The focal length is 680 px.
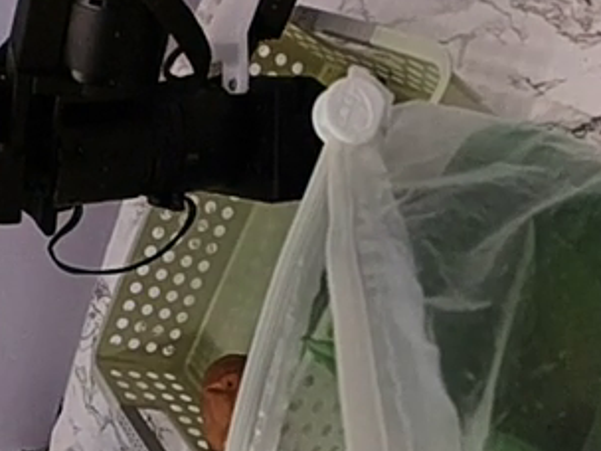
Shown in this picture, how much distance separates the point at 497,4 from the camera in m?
0.41

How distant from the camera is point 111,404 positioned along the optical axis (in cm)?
46.2

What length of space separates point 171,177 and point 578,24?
0.24m

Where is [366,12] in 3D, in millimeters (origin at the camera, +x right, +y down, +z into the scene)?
(47, -161, 497)

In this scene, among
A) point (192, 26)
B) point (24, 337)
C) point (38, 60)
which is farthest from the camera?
point (24, 337)

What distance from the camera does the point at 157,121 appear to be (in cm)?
31.9

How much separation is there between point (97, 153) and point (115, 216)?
49.0 centimetres

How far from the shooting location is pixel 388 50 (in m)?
0.35

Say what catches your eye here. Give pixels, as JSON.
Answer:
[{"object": "zipper", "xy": [368, 426]}]

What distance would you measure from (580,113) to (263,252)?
0.25 meters

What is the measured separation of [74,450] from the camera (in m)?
0.67

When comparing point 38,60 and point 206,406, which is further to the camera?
point 206,406

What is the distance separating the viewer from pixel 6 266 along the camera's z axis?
719 millimetres

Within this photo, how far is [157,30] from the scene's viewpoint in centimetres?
28.8

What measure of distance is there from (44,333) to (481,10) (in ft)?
1.97

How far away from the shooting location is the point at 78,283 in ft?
2.55

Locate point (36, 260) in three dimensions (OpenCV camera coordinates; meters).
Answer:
(-0.301, 0.034, 0.739)

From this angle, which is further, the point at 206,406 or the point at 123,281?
the point at 123,281
